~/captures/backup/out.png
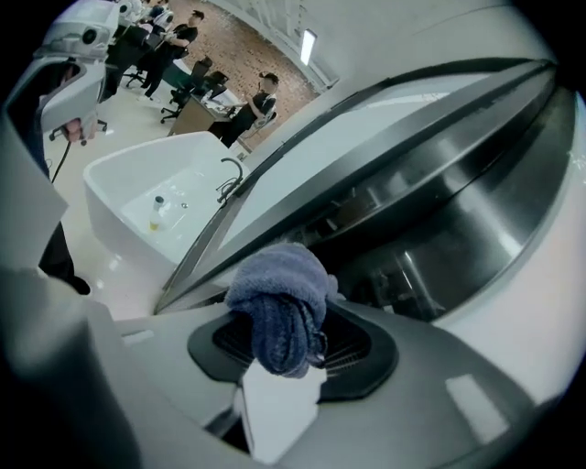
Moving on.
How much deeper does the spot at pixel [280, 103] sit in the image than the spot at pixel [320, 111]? Roughly 803 mm
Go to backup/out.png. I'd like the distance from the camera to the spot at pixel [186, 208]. Roughly 1097 mm
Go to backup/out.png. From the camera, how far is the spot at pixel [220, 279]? Roughly 209 mm
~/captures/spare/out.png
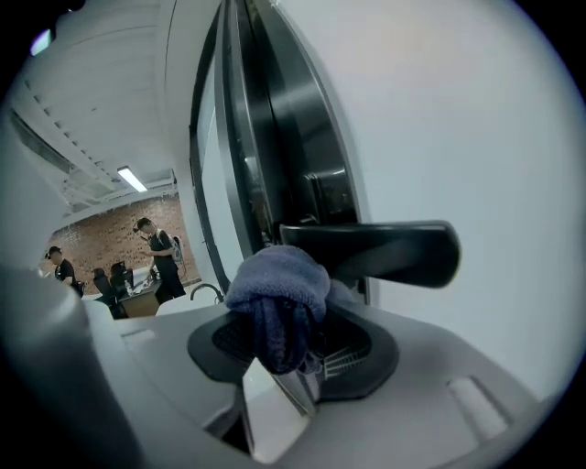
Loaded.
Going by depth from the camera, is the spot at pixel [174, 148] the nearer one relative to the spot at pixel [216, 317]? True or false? False
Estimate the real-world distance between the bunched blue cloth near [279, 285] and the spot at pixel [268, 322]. Roughly 28 mm
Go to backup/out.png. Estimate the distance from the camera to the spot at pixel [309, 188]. Roughly 166 mm
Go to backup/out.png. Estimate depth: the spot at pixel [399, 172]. Roughly 102 mm
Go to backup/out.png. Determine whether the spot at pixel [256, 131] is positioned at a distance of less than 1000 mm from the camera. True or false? False
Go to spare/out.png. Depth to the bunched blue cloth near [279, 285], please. Roughly 77 mm
